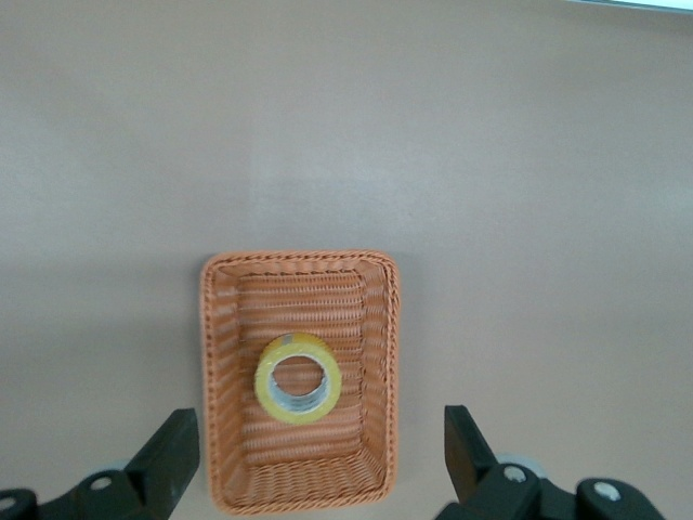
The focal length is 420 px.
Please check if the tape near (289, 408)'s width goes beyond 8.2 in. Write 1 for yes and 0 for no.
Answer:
0
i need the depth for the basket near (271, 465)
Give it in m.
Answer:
approx. 0.596 m
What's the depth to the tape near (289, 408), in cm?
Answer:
approx. 55.2 cm
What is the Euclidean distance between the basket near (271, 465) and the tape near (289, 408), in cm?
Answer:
approx. 11.1 cm
